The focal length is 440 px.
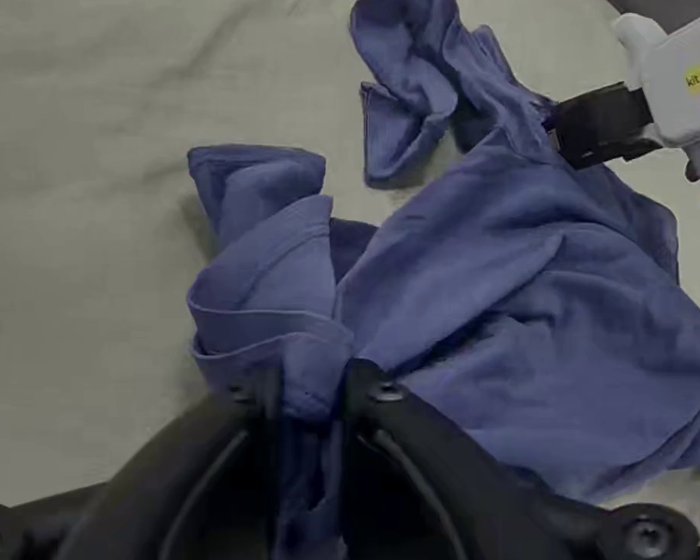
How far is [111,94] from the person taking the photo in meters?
0.194

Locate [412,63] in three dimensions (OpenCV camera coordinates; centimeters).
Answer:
(4.9, -15.7, 29.3)

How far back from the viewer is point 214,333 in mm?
142

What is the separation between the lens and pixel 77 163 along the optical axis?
171 mm

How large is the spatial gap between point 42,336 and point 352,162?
0.589 feet

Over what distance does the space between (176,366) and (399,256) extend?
9.6 centimetres

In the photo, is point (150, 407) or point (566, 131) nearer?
point (150, 407)

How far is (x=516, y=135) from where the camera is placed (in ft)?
0.874

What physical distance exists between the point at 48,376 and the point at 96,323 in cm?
2.8

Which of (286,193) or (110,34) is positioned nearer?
(286,193)

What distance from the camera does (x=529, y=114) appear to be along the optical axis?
0.888ft

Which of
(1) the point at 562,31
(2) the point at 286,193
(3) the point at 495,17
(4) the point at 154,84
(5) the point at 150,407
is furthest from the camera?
(1) the point at 562,31

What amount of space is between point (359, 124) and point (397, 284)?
12.9 cm

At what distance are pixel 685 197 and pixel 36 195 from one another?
63.0cm

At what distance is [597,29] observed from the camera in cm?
69.1

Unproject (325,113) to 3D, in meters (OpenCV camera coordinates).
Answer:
(-0.014, -0.101, 0.251)

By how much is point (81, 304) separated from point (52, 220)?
0.041 metres

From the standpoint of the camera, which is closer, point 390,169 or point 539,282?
point 539,282

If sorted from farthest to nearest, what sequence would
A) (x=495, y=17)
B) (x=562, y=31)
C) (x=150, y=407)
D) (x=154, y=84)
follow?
(x=562, y=31)
(x=495, y=17)
(x=154, y=84)
(x=150, y=407)

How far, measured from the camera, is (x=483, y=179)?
21.4 cm

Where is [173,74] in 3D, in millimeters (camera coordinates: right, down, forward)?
(-102, -115, 217)

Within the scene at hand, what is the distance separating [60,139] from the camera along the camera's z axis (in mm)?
171

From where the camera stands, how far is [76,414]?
134 mm
